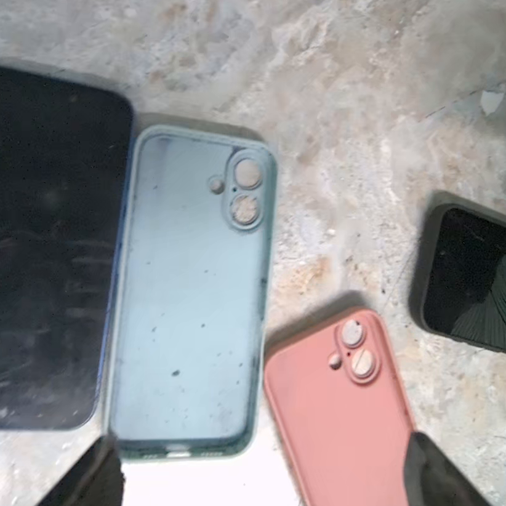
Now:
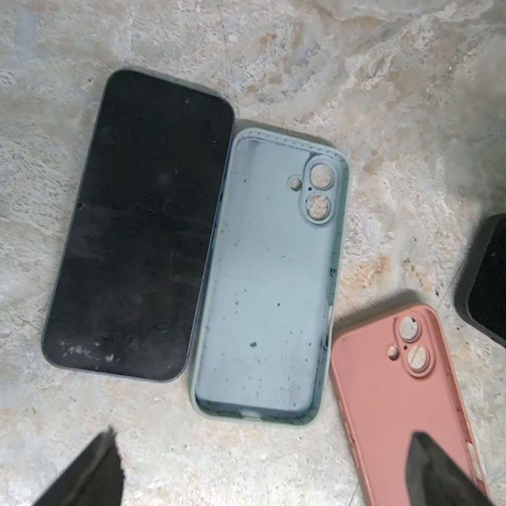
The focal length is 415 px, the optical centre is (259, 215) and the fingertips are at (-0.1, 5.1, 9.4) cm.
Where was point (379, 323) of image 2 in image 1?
[319, 332]
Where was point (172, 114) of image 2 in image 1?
[55, 117]
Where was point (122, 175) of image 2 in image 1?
out of view
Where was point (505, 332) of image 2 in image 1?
[458, 324]
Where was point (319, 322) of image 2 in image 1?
[250, 339]
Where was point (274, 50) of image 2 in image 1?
[184, 24]
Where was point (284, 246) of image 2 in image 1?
[205, 259]
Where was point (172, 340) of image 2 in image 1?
[76, 382]
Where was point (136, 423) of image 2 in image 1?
[44, 475]
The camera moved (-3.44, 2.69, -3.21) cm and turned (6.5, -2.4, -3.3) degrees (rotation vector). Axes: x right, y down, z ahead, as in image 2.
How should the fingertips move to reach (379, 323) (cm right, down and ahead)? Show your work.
In image 1: (319, 332)
Lens distortion: small
Corrected for the turn = (319, 332) rotated by (-6.5, 2.4, 3.3) degrees = (331, 390)
Shift in y = 390 − 323 = 67 px
Pixels from centre = 390 − 215 = 175 px
Depth = (focal length × move down − pixels from centre × move ahead) / shift = (415 × 2.69 − 175 × (-3.21)) / 67 = (1116.35 − (-561.75)) / 67 = 1678.1 / 67 = 25.0 cm
Right of the camera ≈ 7.3 cm
Down from the camera ≈ 6.1 cm
From the fingertips = (right, down, depth) − fingertips = (7.3, 6.1, 25.0) − (-0.1, 5.1, 9.4) = (7.4, 1.0, 15.6) cm
Between the fingers? no
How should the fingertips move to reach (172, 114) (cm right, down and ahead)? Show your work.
In image 1: (55, 117)
Lens distortion: small
Corrected for the turn = (55, 117) rotated by (-6.5, 2.4, 3.3) degrees = (85, 156)
Shift in x = 85 − 172 = -87 px
Pixels from centre = 85 − 259 = -174 px
Depth = (focal length × move right − pixels from centre × move ahead) / shift = (415 × (-3.44) − (-174) × (-3.21)) / (-87) = (-1427.6 − 558.54) / (-87) = -1986.14 / (-87) = 22.8 cm
Right of the camera ≈ -4.8 cm
Down from the camera ≈ -5.2 cm
From the fingertips = (right, down, depth) − fingertips = (-4.8, -5.2, 22.8) − (-0.1, 5.1, 9.4) = (-4.7, -10.3, 13.4) cm
Between the fingers? no
